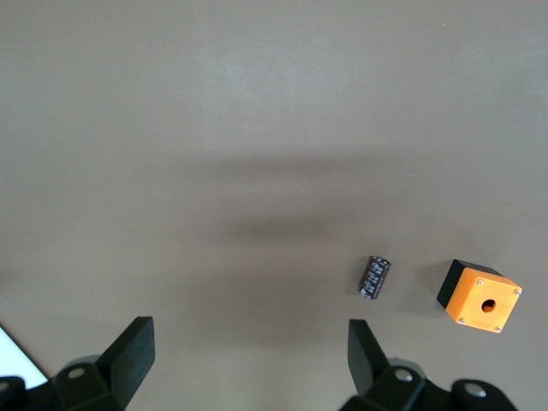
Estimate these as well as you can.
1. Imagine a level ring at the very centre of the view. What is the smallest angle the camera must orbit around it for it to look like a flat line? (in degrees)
75
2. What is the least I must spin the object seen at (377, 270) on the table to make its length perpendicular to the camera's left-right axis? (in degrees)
20
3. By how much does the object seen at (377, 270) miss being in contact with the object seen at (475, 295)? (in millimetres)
98
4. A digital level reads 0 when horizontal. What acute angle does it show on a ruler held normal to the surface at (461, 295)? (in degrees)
2
